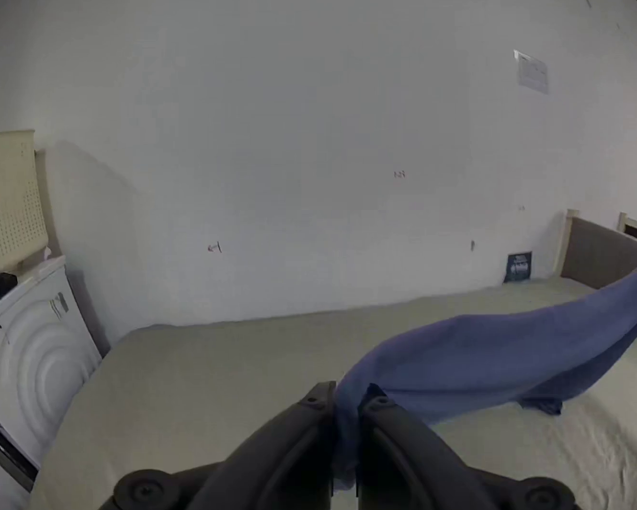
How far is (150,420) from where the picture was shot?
0.505 meters

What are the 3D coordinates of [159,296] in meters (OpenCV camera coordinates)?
(-0.623, 0.152, 0.942)

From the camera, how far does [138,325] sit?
971mm

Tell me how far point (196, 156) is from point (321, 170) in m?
0.415

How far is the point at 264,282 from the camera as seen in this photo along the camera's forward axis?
0.963 meters

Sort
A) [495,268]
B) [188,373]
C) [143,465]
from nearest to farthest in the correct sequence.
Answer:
[143,465] → [188,373] → [495,268]

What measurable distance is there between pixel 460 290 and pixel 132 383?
1268mm

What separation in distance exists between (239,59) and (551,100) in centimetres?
131.0

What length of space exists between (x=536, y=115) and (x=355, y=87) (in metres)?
0.822

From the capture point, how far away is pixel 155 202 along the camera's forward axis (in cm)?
83.3

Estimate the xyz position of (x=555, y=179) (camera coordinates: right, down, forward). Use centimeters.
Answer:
(111.0, -39.0, 93.1)

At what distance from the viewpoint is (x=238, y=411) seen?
552mm

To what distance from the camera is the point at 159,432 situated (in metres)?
0.473

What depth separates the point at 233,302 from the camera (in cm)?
97.6

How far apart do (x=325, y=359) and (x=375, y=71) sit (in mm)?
914

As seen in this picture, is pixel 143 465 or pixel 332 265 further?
pixel 332 265

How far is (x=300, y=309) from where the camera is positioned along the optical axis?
39.74 inches

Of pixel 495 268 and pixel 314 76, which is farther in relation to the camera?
pixel 495 268

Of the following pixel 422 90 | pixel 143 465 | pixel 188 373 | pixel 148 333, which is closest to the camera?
pixel 143 465

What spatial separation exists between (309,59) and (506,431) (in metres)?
1.132

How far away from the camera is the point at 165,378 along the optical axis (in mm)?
654

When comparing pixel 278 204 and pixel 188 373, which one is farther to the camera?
pixel 278 204

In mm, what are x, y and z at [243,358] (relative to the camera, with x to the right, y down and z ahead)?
(-228, 302, 750)
